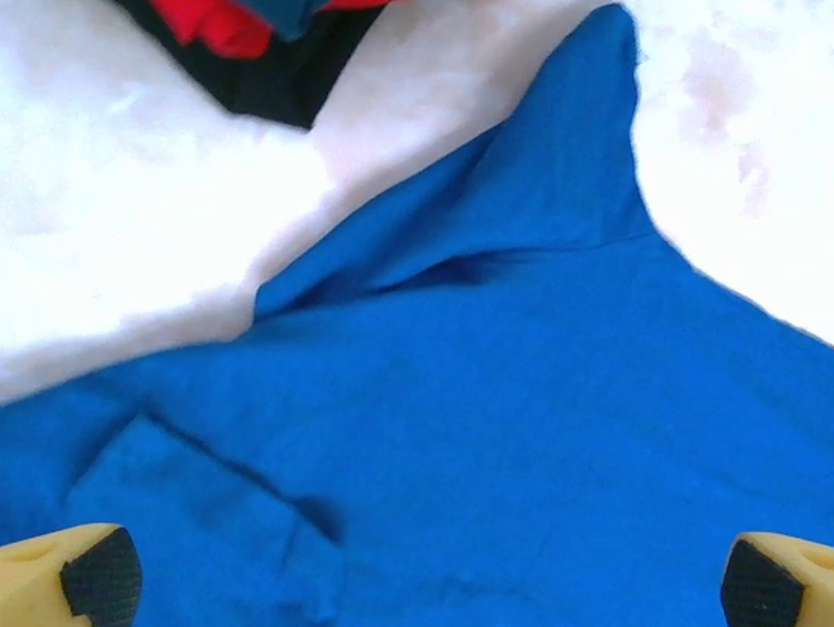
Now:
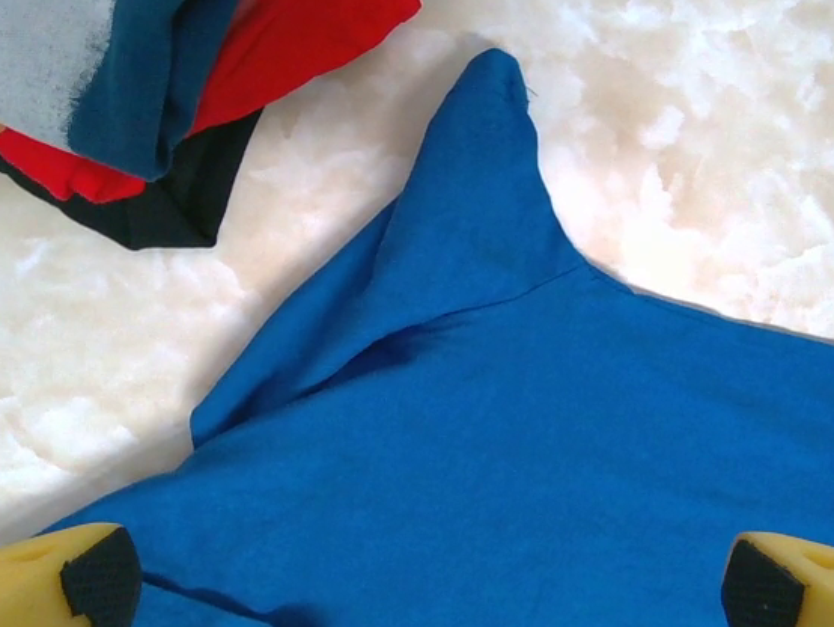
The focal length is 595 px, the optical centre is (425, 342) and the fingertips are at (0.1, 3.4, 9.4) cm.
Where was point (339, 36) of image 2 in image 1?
out of view
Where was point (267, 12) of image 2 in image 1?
out of view
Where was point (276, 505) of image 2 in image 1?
[323, 395]
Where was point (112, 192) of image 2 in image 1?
[237, 44]
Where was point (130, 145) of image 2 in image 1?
out of view
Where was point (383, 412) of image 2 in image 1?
[443, 327]
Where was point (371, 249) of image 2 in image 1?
[465, 167]
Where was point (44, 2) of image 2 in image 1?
out of view
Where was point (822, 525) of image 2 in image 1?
[815, 525]
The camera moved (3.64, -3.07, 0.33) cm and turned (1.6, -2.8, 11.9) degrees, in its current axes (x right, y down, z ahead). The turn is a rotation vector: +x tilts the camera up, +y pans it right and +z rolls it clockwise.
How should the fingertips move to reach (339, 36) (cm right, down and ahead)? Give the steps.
Match in image 1: out of view, so can't triangulate
Estimated depth ~ 23.7 cm
Right of the camera = (x - centre x) * depth / focal length = (339 - 425) * 23.7 / 595 = -3.4 cm
Down from the camera = (y - centre y) * depth / focal length = (36 - 342) * 23.7 / 595 = -12.2 cm
Offset = (right, down, depth) - fingertips = (-3.4, -12.2, 23.7) - (0.1, 3.4, 9.4) = (-3.5, -15.6, 14.3) cm
Would the fingertips close on that exact spot? no
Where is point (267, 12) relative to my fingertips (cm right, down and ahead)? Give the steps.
Match in image 1: out of view, so can't triangulate
Estimated depth ~ 21.2 cm
Right of the camera ~ -5.7 cm
Down from the camera ~ -11.9 cm
Offset = (right, down, depth) - fingertips = (-5.7, -11.9, 21.2) - (0.1, 3.4, 9.4) = (-5.8, -15.3, 11.8) cm
Would the fingertips close on that exact spot? no
